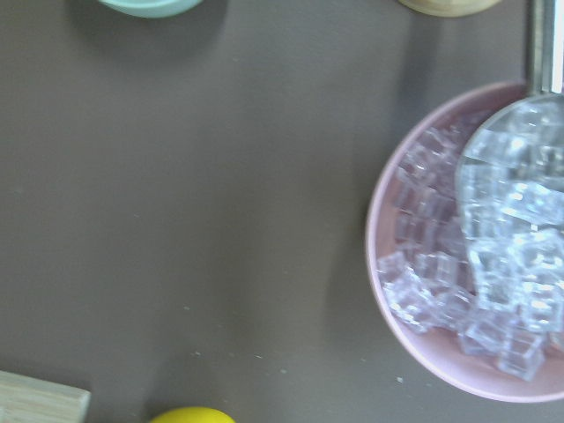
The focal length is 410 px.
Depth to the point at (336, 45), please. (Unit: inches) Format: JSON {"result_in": 13.7}
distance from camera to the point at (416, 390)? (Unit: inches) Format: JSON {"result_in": 13.7}
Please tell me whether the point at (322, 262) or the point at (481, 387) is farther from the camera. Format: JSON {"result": "point at (322, 262)"}
